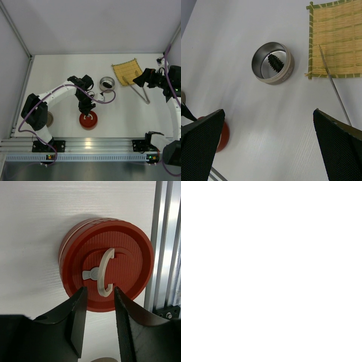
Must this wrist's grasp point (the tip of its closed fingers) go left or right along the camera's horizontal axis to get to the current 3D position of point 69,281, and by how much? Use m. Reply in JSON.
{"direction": "left", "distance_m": 0.033}

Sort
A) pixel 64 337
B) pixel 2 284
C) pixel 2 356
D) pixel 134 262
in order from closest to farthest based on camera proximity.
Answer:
pixel 2 356, pixel 64 337, pixel 134 262, pixel 2 284

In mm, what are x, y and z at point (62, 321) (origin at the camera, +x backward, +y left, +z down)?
(-67, 13, 22)

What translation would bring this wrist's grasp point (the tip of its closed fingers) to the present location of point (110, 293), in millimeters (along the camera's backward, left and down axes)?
(-27, -14, 7)

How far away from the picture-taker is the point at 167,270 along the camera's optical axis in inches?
10.98

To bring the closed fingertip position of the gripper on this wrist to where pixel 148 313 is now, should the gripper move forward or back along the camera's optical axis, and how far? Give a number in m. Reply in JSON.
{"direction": "back", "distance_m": 0.070}

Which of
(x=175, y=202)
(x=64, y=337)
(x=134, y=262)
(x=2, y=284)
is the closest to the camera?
(x=64, y=337)

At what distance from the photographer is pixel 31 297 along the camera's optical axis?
223mm

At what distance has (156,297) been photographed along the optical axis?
300 mm

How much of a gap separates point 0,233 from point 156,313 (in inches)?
12.30

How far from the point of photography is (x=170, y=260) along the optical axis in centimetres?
27.2

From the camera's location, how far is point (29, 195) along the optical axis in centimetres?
17.4

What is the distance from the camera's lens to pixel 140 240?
0.168 m

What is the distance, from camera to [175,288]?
303mm

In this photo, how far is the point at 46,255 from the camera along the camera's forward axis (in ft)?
0.676

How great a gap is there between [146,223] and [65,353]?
8.68 inches

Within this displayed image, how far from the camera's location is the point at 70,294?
0.168 meters

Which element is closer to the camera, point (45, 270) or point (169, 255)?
point (45, 270)

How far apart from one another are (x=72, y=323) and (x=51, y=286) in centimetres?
15.0

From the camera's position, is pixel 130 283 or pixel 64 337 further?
pixel 130 283

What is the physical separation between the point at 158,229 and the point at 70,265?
0.171 meters

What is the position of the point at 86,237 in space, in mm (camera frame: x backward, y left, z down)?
(-150, 3, -35)

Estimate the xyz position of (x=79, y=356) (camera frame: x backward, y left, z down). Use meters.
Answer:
(-0.110, 0.008, 0.063)

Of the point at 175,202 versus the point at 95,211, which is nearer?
the point at 95,211

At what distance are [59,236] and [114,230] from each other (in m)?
0.080

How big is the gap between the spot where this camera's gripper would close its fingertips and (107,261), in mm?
30

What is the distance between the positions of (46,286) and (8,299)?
55 mm
